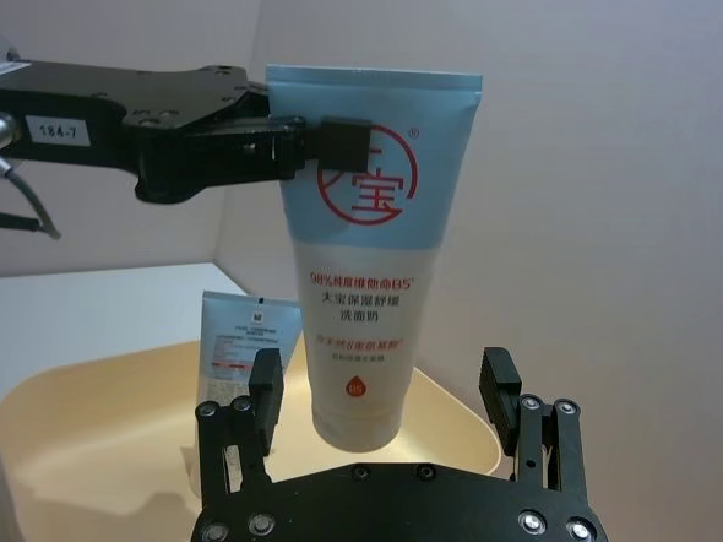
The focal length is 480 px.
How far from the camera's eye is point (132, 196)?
2.204 feet

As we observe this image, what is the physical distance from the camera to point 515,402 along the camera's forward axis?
0.150m

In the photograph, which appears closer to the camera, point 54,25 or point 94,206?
point 54,25

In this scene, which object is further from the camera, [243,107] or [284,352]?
[284,352]

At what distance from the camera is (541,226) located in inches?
16.22

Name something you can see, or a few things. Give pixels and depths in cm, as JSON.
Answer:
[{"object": "red-logo tube", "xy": [371, 281], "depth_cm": 19.4}]

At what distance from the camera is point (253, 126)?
0.155 metres

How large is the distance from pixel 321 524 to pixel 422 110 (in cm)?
12.9

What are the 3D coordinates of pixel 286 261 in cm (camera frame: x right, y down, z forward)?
(-10.5, -1.3, 66.8)

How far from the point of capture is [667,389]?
1.160 ft

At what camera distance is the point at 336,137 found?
0.167m

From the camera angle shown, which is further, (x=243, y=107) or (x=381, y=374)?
(x=381, y=374)

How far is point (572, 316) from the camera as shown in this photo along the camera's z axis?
1.307 ft

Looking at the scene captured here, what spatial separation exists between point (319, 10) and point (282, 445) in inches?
19.97

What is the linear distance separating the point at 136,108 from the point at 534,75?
0.354 meters

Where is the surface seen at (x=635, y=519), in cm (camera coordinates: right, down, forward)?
(21.2, 19.3, 37.5)

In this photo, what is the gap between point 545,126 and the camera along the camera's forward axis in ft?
1.320

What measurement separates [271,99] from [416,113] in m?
0.051
